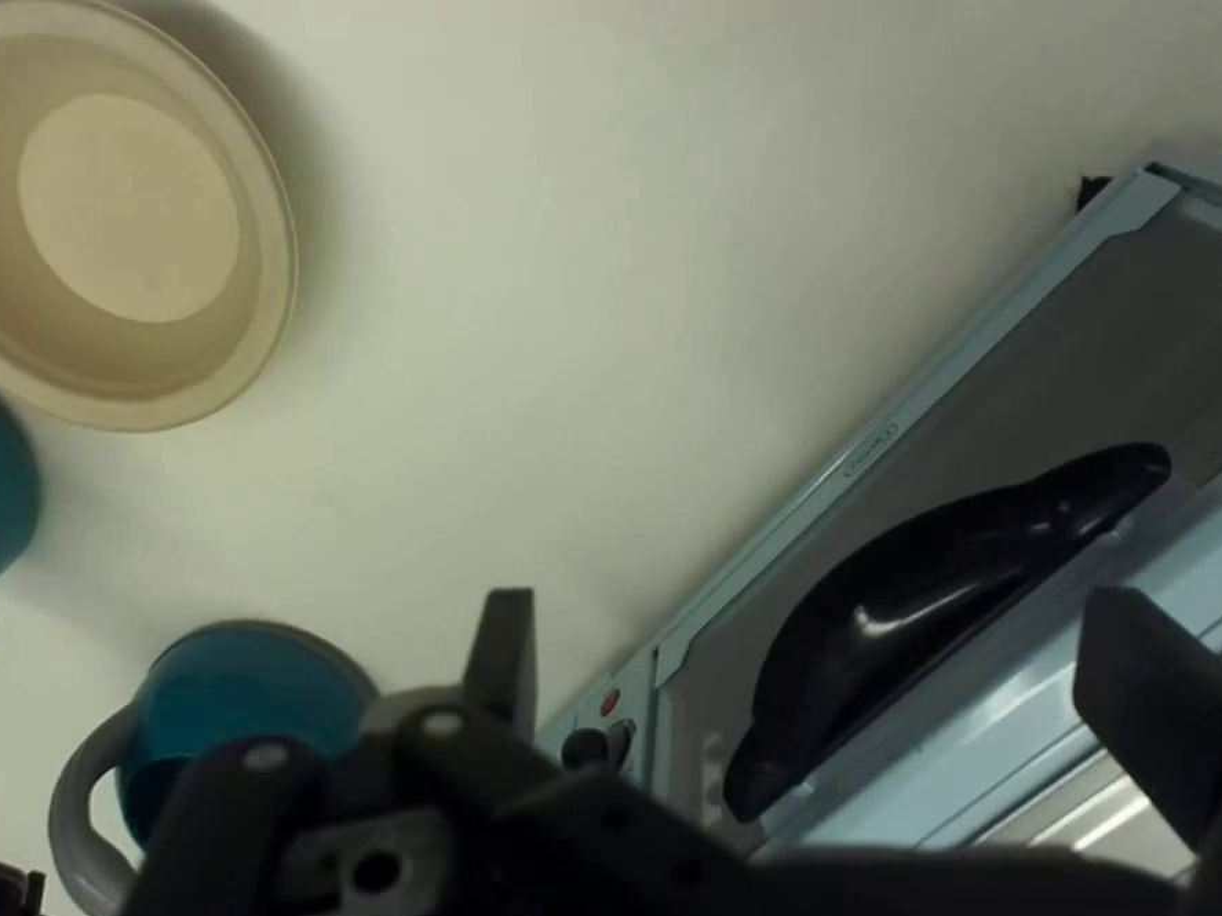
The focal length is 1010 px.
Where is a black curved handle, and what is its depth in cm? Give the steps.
Location: (930, 598)
Edges: (873, 538), (958, 642)
Apparent span = sqrt((958 - 873)^2 + (642 - 538)^2) = 134 px
Actual span: about 3.1 cm
Depth = focal length * actual span / apparent span = 1010 * 3.1 / 134 = 23.4 cm
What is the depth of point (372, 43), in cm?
36.7
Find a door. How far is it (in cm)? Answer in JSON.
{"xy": [1221, 317], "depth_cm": 24.8}
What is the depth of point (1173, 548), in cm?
20.8
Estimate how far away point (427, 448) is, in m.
0.44
